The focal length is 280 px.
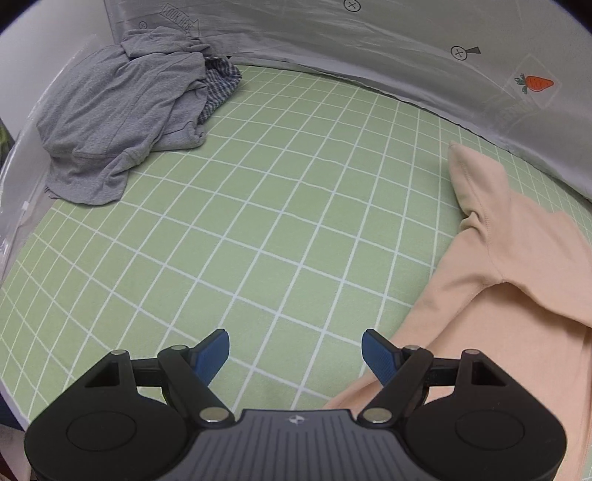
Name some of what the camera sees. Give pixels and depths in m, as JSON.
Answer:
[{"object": "crumpled grey garment", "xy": [121, 111], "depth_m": 0.285}, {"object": "green grid mat", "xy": [258, 229], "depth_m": 0.253}]

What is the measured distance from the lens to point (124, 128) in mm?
283

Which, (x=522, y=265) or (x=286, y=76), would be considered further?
(x=286, y=76)

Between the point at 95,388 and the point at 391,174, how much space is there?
326 millimetres

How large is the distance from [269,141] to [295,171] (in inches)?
2.72

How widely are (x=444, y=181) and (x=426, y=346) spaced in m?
0.221

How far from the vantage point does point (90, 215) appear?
264 millimetres

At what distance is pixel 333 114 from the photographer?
0.356m

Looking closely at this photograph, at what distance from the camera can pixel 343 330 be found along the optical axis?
0.209 metres

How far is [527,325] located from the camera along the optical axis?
7.98 inches

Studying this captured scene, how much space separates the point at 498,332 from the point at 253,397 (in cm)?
22.2

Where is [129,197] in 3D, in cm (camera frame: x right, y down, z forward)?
(-19.6, -8.5, 27.5)

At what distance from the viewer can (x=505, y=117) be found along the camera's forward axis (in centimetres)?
32.2

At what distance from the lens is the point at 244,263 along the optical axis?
0.236 meters

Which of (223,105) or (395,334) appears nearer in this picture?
(395,334)

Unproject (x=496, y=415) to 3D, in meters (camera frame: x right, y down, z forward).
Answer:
(0.052, 0.038, 0.050)

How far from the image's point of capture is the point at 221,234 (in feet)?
0.822

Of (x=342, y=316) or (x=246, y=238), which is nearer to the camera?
(x=342, y=316)
